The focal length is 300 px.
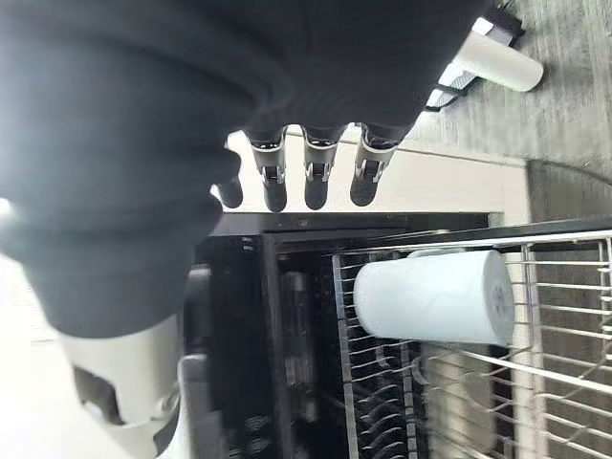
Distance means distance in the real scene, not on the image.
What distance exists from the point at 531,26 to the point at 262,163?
739mm

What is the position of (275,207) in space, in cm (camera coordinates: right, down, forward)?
(-0.9, -2.4, 19.3)

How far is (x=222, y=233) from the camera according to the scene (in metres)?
0.277

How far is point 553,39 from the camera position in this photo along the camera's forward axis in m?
0.537

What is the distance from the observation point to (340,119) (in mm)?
86

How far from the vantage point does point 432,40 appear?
0.063m

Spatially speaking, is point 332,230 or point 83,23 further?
point 332,230

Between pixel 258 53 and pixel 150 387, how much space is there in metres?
0.084

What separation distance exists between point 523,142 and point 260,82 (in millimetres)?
733

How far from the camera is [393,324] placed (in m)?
0.305

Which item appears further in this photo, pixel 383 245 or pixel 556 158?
pixel 556 158

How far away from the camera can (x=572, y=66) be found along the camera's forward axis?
1.694ft

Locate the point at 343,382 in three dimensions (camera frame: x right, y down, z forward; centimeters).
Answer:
(6.2, 15.8, 34.2)

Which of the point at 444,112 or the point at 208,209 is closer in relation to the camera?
the point at 208,209

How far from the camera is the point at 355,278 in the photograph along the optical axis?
34.8cm

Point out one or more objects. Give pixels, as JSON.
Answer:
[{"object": "cup", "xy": [434, 297]}]

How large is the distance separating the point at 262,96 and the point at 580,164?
2.290 ft

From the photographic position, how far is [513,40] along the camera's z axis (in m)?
0.595
